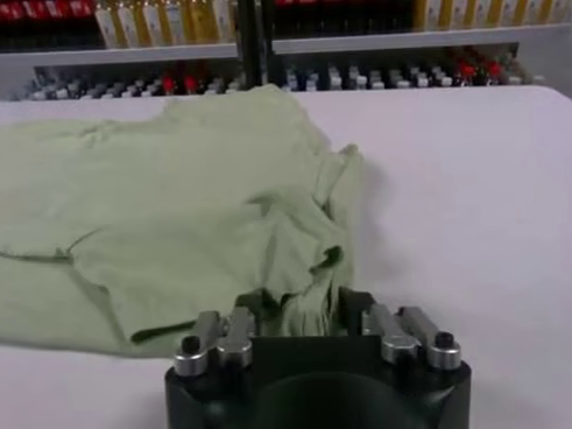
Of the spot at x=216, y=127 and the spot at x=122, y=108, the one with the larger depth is the spot at x=122, y=108.
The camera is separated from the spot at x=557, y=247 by 26.4 cm.
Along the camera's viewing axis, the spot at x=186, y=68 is 141.0 cm out.
